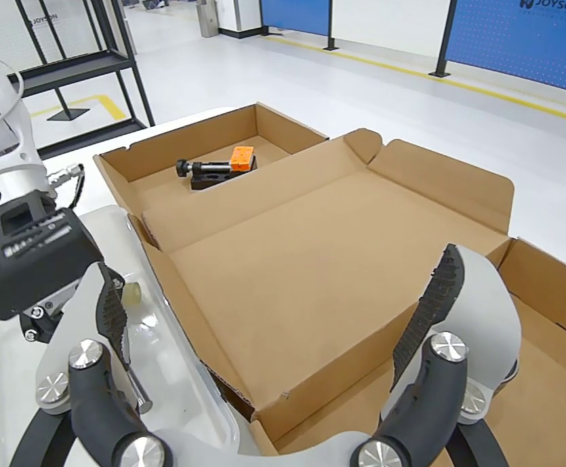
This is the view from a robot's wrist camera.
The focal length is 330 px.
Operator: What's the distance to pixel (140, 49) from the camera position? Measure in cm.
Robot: 432.8 centimeters from the camera.
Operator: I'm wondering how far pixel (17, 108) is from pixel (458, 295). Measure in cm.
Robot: Straight line: 33.4 centimeters.
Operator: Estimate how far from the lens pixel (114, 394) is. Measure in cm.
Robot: Approximately 7.0 centimeters.
